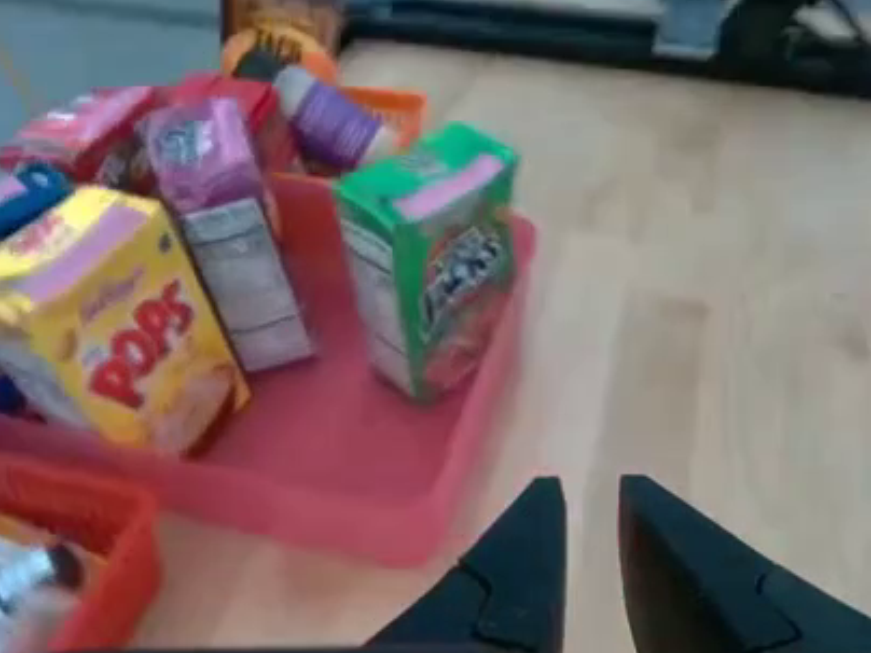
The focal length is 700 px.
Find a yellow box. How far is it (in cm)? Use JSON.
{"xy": [100, 326], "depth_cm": 26.6}
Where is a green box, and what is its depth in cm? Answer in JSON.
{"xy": [432, 255], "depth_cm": 29.8}
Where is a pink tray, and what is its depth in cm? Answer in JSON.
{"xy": [363, 477], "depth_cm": 33.9}
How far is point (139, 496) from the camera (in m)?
0.266
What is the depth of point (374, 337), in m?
0.346
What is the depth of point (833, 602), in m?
0.066
